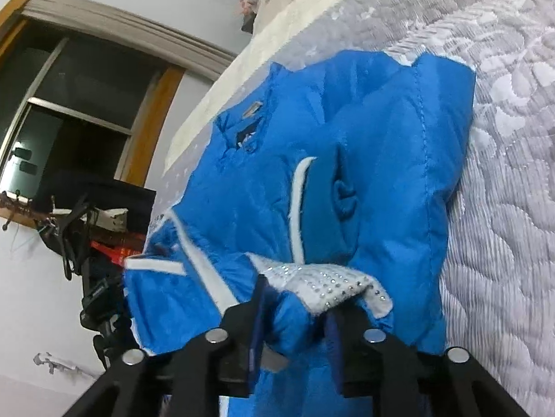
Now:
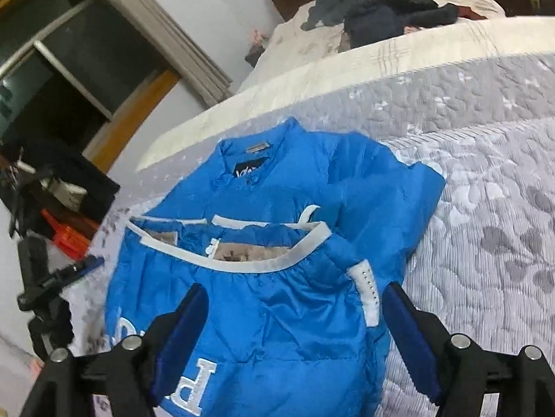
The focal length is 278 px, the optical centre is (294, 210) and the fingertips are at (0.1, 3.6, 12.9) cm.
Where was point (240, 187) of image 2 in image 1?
[242, 160]
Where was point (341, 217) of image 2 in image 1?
[341, 165]
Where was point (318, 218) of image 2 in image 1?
[315, 173]
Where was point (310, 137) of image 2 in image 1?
[297, 76]
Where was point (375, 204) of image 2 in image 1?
[381, 134]
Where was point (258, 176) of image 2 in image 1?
[255, 141]
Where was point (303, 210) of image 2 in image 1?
[296, 168]
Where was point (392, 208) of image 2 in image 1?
[403, 135]
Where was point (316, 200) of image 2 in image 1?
[311, 150]
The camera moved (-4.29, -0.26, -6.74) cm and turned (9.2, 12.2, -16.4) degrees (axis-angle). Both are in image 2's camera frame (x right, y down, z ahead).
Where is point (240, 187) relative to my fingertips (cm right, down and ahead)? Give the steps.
In image 1: (242, 160)
Lens distortion: small
Without the rotation = (242, 160) rotated by (-9.2, -12.2, 16.4) degrees = (191, 181)
Shift in x = 191 - 240 = -49 px
Pixels from centre = 191 - 294 = -103 px
Depth = (focal length * move right - pixels from centre * move ahead) / shift = (278 * (-4.29) - (-103) * (-6.74)) / (-49) = (-1192.62 - 694.22) / (-49) = -1886.84 / (-49) = 38.5 cm
Right of the camera = (x - centre x) * depth / focal length = (240 - 294) * 38.5 / 278 = -7.5 cm
Down from the camera = (y - centre y) * depth / focal length = (187 - 210) * 38.5 / 278 = -3.2 cm
Offset = (right, down, depth) - fingertips = (-7.5, -3.2, 38.5) - (0.1, 3.6, 12.9) = (-7.6, -6.8, 25.6) cm
Between the fingers? no
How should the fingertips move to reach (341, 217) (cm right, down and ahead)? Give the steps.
In image 1: (341, 165)
Lens distortion: small
Without the rotation = (341, 165) rotated by (-9.2, -12.2, 16.4) degrees = (286, 216)
Shift in x = 286 - 341 = -55 px
Pixels from centre = 286 - 294 = -8 px
Depth = (focal length * move right - pixels from centre * move ahead) / shift = (278 * (-4.29) - (-8) * (-6.74)) / (-55) = (-1192.62 - 53.92) / (-55) = -1246.54 / (-55) = 22.7 cm
Right of the camera = (x - centre x) * depth / focal length = (341 - 294) * 22.7 / 278 = 3.8 cm
Down from the camera = (y - centre y) * depth / focal length = (217 - 210) * 22.7 / 278 = 0.6 cm
Offset = (right, down, depth) - fingertips = (3.8, 0.6, 22.7) - (0.1, 3.6, 12.9) = (3.7, -3.0, 9.8) cm
Between the fingers? no
